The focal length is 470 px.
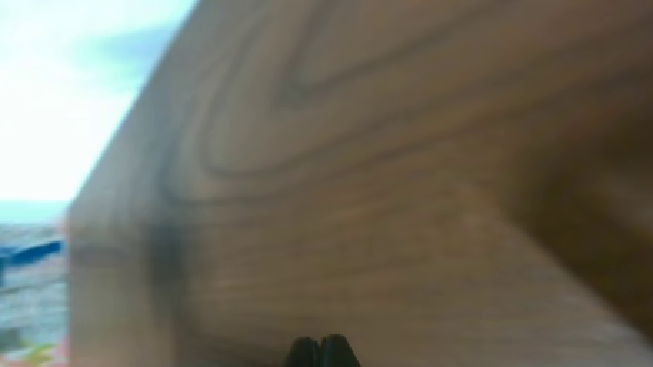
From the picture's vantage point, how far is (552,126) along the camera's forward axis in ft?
0.347

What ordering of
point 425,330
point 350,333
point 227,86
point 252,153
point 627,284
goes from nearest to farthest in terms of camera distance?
point 627,284, point 425,330, point 350,333, point 252,153, point 227,86

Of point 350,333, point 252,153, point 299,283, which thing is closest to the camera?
point 350,333

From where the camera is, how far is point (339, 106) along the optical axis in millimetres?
173

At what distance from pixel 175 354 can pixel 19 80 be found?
1.050ft

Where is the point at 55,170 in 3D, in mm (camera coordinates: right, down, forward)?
(-452, -21, 756)

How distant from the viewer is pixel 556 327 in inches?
4.04

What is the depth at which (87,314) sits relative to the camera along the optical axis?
2.267 feet

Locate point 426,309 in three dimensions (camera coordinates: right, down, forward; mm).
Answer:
(29, 36, 134)

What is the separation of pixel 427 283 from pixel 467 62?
0.204 ft

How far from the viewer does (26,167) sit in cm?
74.9

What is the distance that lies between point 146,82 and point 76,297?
1.861 ft

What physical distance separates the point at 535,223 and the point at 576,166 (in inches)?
0.62

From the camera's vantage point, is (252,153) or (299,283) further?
(252,153)

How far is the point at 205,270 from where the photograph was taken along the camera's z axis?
0.920ft

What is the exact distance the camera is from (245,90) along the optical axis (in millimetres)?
241

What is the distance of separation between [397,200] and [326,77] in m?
0.062

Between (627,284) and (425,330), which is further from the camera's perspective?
(425,330)

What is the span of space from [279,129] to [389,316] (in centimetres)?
10.1

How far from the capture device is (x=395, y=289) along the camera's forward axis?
145 millimetres

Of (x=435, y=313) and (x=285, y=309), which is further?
(x=285, y=309)

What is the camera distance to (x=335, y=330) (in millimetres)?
170

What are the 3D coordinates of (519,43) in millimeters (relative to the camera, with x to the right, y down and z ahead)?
(46, -33, 113)
